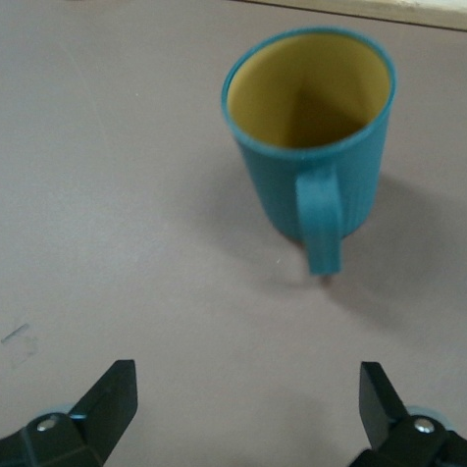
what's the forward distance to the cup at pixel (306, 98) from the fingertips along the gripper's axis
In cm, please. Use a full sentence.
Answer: Along the gripper's pointing direction, the cup at pixel (306, 98) lies ahead of the fingertips by 7 cm.
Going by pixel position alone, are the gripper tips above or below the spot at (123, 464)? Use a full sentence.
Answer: In the frame, the gripper tips are above the spot at (123, 464).
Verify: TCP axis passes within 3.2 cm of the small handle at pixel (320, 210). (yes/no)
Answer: No
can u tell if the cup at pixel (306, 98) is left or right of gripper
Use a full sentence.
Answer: The side of the gripper that the cup at pixel (306, 98) is on is the right.
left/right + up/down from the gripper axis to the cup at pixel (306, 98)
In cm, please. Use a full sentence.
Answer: In gripper coordinates, pointing the fingers straight at the cup at pixel (306, 98) calls for a shift of 3 cm right and 14 cm up.
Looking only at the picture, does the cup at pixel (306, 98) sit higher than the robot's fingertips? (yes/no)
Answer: Yes.
